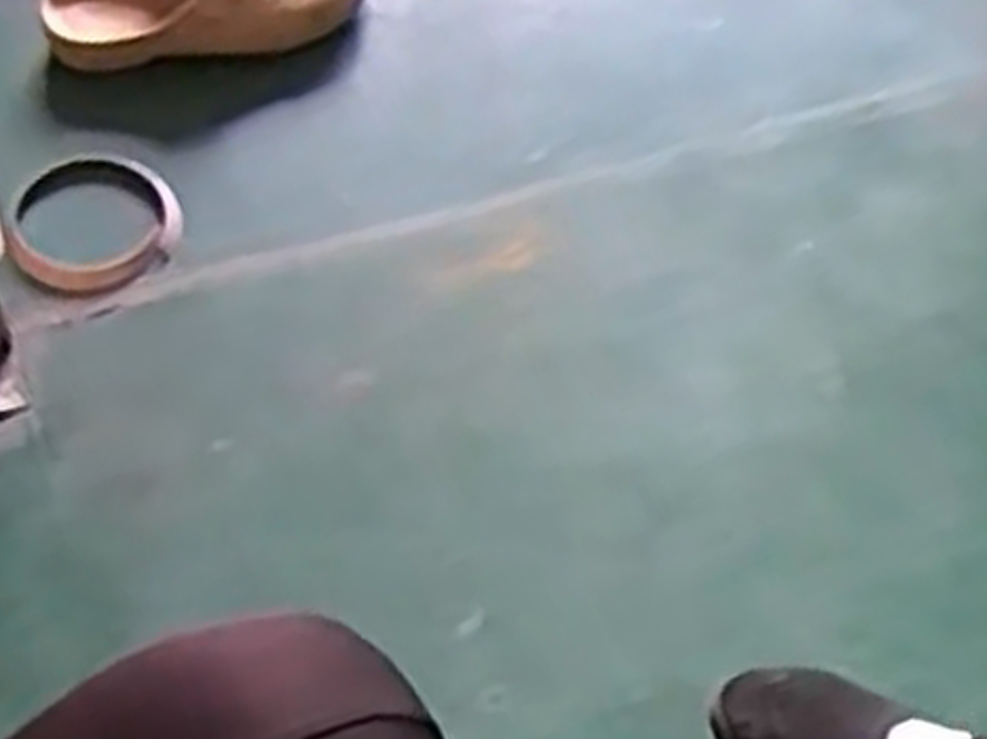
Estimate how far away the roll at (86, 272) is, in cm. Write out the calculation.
Opposite edges: (3, 226), (184, 225)
Physical size ≈ 12.4 cm
Size in pixels = √((184 - 3)² + (226 - 225)²) = 181 px
Focal length ≈ 1680 px
Distance from the camera = focal length × physical size / size in pixels = 1680 × 12.4 / 181 = 115.1 cm
